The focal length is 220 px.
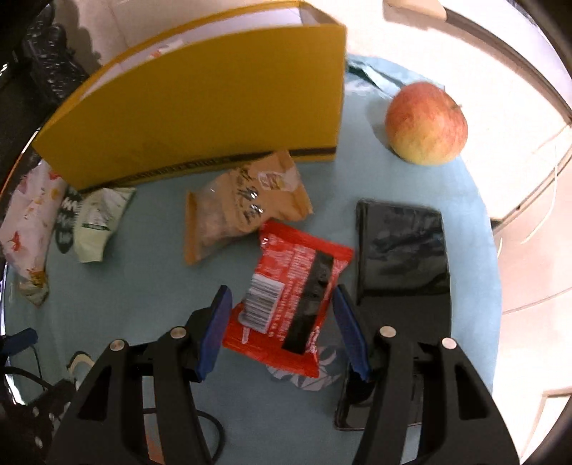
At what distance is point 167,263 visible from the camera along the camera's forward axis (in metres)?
0.159

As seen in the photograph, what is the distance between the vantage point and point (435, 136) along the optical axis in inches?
5.05

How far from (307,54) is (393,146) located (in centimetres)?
11.9

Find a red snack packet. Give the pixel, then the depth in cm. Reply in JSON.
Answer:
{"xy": [289, 300], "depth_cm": 11.7}

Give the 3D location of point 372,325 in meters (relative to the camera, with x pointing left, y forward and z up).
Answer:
(-0.036, 0.079, -0.037)

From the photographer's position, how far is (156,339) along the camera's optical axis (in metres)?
0.134

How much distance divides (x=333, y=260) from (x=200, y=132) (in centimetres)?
13.4

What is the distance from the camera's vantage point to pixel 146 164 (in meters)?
0.173

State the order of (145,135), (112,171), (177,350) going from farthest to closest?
(112,171), (145,135), (177,350)

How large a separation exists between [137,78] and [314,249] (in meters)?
0.163

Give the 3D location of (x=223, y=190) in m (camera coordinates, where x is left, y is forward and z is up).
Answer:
(0.041, 0.144, 0.030)

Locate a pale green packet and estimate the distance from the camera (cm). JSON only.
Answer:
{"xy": [97, 222], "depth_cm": 15.4}

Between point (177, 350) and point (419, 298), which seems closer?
point (177, 350)

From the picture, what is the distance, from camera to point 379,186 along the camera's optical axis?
0.554 ft

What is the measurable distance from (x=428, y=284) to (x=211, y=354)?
0.138m

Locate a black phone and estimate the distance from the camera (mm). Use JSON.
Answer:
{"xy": [400, 258], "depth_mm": 135}

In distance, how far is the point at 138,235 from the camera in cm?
17.3

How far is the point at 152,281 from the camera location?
0.504 feet

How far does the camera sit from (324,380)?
114 mm

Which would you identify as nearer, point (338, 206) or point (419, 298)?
point (419, 298)

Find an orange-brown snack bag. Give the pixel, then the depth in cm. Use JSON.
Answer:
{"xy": [243, 211], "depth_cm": 13.7}

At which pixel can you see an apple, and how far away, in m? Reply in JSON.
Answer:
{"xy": [427, 123], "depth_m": 0.126}
